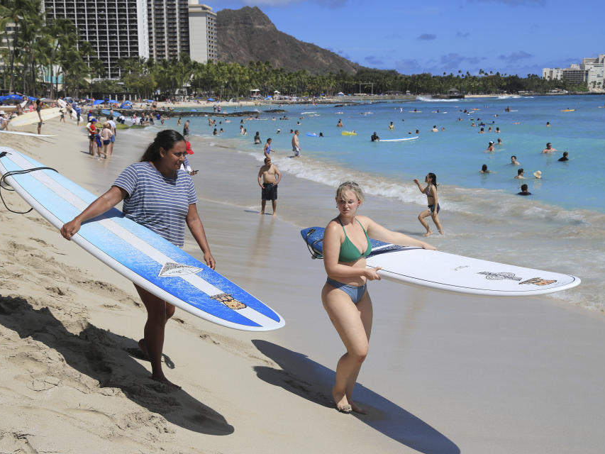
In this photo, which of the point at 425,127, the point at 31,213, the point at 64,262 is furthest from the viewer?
the point at 425,127

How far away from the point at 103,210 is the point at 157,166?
426 millimetres

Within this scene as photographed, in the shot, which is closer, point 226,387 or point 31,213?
point 226,387

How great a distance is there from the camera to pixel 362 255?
3.83m

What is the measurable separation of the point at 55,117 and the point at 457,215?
41.1 m

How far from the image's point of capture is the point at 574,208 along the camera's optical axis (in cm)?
1490

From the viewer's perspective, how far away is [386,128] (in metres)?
56.8

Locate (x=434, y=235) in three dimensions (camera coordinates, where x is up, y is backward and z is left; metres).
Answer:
(-0.17, -11.10, -2.50)

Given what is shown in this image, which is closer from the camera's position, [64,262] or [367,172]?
[64,262]

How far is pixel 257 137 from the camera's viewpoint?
32.7m

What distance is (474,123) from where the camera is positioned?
2442 inches

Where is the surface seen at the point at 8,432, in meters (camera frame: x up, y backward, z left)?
(-0.94, -2.65, 1.34)

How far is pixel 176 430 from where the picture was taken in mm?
3235

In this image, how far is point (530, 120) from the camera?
6709 cm

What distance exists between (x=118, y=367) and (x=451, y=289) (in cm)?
239

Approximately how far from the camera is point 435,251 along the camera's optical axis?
15.8 ft

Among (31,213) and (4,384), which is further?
(31,213)

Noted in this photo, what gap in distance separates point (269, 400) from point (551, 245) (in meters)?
7.81

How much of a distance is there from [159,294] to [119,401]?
2.16 feet

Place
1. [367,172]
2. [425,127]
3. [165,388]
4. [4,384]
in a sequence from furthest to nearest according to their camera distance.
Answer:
[425,127] → [367,172] → [165,388] → [4,384]

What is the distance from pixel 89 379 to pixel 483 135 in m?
42.4

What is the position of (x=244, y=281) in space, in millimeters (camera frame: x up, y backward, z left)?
(-681, -7309, 730)

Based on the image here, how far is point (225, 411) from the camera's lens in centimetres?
369
